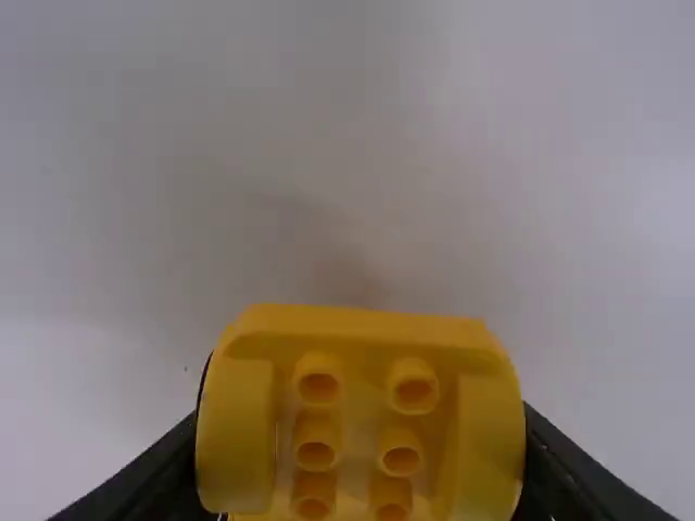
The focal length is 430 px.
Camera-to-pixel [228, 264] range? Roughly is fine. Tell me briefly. 114 millimeters.
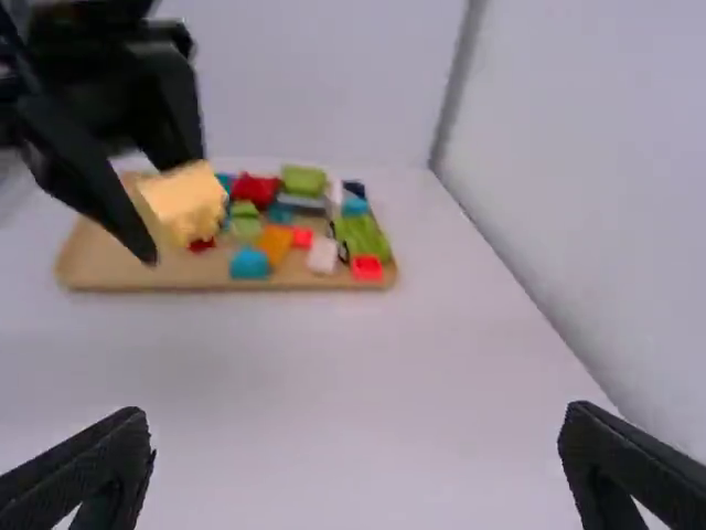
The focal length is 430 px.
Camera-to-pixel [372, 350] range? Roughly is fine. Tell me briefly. 436 millimeters.
